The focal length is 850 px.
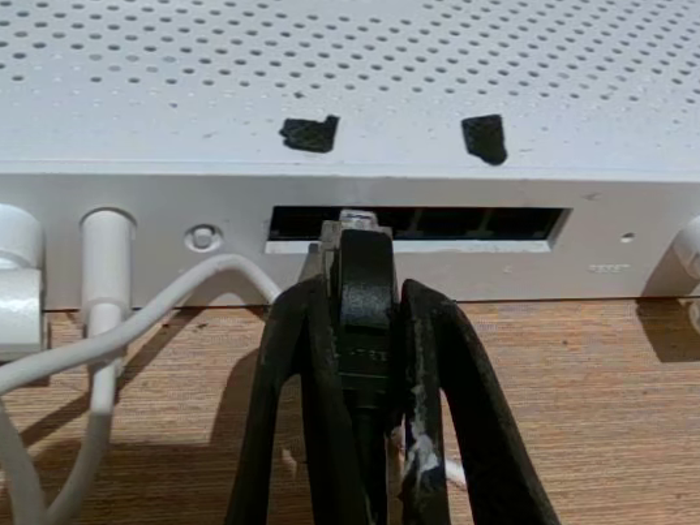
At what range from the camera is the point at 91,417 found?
12.5 cm

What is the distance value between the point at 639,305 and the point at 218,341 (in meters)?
0.089

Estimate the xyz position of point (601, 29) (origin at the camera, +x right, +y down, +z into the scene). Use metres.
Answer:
(0.051, -0.047, 0.183)

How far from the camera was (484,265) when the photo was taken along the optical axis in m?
0.165

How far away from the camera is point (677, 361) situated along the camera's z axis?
0.173 metres

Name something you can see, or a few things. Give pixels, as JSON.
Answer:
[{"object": "ethernet cable", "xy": [363, 270]}]

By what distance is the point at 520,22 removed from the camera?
179 millimetres

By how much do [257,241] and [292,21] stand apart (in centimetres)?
4.5

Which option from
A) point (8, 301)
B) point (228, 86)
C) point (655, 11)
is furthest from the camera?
point (655, 11)

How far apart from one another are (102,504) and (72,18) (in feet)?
0.280

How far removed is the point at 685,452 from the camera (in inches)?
6.25

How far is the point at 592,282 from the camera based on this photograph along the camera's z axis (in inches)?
6.84

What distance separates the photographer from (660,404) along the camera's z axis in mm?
165

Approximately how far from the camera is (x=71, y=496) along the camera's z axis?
0.119 meters

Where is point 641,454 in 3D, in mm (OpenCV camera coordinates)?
(53, 35, 156)

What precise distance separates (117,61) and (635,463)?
0.116 m

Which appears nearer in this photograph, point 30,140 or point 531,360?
point 30,140

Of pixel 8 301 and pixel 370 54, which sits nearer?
pixel 8 301
